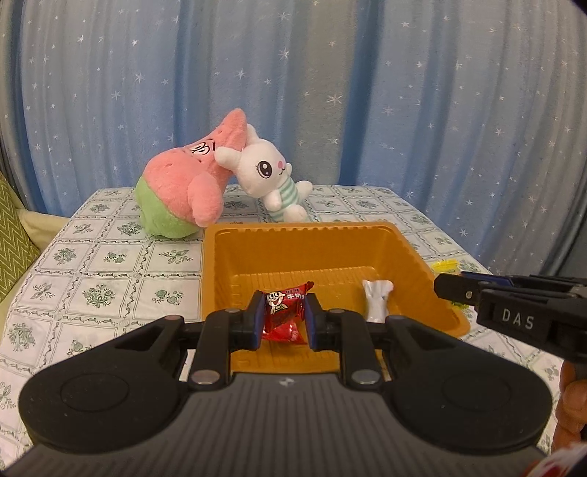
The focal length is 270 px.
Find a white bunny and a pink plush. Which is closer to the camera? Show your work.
White bunny: at (261, 171), depth ≈ 43.0 cm
Pink plush: at (186, 178), depth ≈ 38.0 cm
Compare the depths: 38.0 < 43.0
Closer: pink plush
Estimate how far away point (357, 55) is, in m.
0.616
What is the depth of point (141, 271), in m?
0.348
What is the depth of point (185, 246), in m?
0.411
